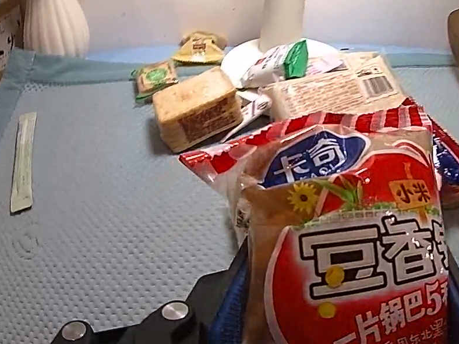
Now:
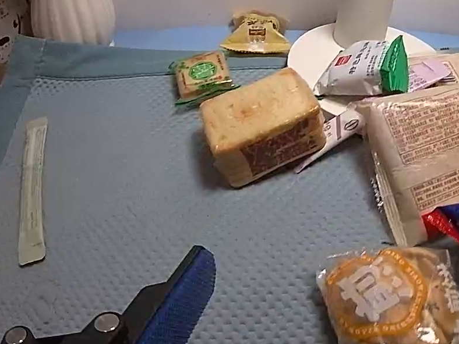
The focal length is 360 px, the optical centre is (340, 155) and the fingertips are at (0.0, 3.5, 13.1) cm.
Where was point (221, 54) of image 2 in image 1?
[171, 63]
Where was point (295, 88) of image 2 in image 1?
[220, 79]
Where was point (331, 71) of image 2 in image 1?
[250, 70]
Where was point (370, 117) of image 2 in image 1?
[273, 96]
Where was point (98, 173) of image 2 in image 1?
[75, 148]
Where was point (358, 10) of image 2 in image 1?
[275, 25]
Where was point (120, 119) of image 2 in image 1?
[93, 111]
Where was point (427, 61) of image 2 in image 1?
[327, 58]
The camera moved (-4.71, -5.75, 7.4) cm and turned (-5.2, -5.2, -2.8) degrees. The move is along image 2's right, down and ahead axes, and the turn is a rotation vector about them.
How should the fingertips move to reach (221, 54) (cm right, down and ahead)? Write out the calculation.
In image 1: (171, 63)
Lens distortion: too large to triangulate
Depth by eye ≈ 29.4 cm
Right of the camera ≈ -10.4 cm
Down from the camera ≈ -8.8 cm
From the fingertips = (right, down, depth) - fingertips = (-10.4, -8.8, 29.4) - (0.0, 3.5, 13.1) = (-10.4, -12.3, 16.3) cm
Between the fingers? no
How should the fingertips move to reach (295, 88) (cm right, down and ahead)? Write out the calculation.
In image 1: (220, 79)
Lens distortion: too large to triangulate
Depth by eye ≈ 23.8 cm
Right of the camera = (x - centre x) × depth / focal length = (295 - 340) × 23.8 / 360 = -3.0 cm
Down from the camera = (y - centre y) × depth / focal length = (88 - 155) × 23.8 / 360 = -4.4 cm
From the fingertips = (right, down, depth) - fingertips = (-3.0, -4.4, 23.8) - (0.0, 3.5, 13.1) = (-3.0, -7.9, 10.7) cm
Between the fingers? no
